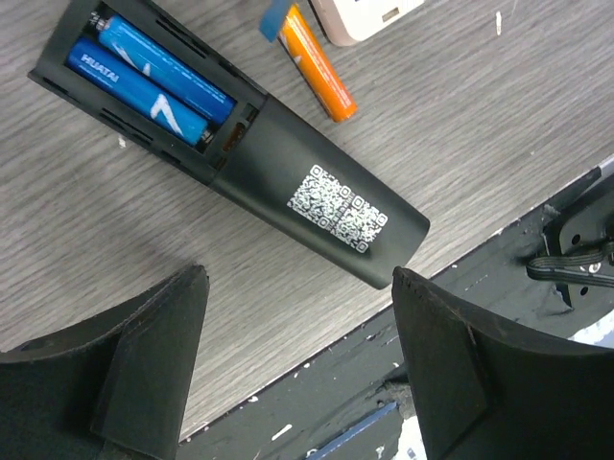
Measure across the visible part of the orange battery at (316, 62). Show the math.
Real span ≈ 1.0 cm
Edges: (301, 72), (326, 57)
Apparent span = sqrt((326 - 301)^2 + (72 - 57)^2) = 29 px
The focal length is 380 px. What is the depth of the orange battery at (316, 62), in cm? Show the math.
Depth = focal length * real span / apparent span = 380 * 1.0 / 29 = 13.1 cm
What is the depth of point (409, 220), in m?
0.156
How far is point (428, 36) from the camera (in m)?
0.150
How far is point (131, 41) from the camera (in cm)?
11.1
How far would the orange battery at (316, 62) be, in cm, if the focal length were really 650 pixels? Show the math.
Depth = focal length * real span / apparent span = 650 * 1.0 / 29 = 22.4 cm
